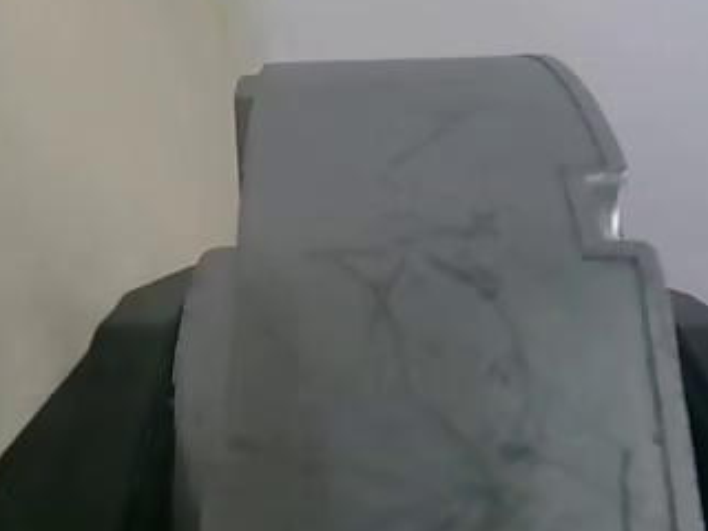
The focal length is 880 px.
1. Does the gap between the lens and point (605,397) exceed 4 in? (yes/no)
No
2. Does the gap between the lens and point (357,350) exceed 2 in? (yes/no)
Yes
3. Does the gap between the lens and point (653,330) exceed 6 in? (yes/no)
No
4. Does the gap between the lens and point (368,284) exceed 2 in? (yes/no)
Yes
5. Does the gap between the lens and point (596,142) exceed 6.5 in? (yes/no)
No
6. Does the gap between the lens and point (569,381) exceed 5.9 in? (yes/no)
No
